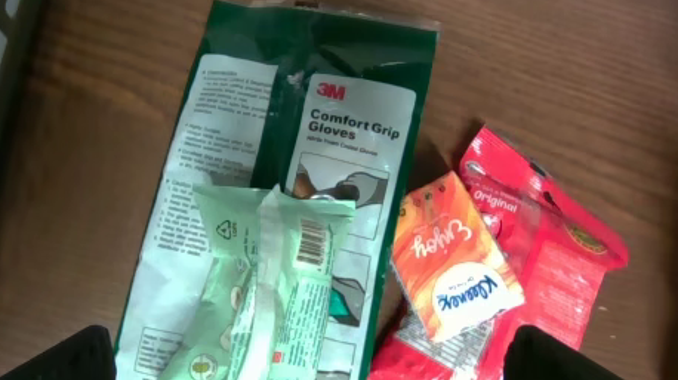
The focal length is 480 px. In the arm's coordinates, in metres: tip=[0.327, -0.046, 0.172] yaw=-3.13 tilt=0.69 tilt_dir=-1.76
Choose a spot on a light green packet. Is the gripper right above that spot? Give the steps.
Light green packet: at (237, 379)
Going straight down, the gripper lands at: (258, 317)
Offset right in the image ≈ -0.008 m
Offset up in the image ≈ -0.028 m
Image right, in the arm's axes = (cos(yaw), sin(yaw)) = (cos(-3.13), sin(-3.13)) = (-1.000, -0.012)
Image up, in the arm's axes = (-sin(yaw), cos(yaw)) = (0.012, -1.000)
Move = offset right × image right + offset up × image up = -0.008 × (-1.000, -0.012) + (-0.028) × (0.012, -1.000) = (0.008, 0.028) m
Target = tip + move = (0.327, -0.046) + (0.008, 0.028) = (0.335, -0.018) m
Length of the move = √(0.008² + 0.028²) = 0.029 m
Lined up (within 0.02 m)? 0.029 ≥ 0.02, so no
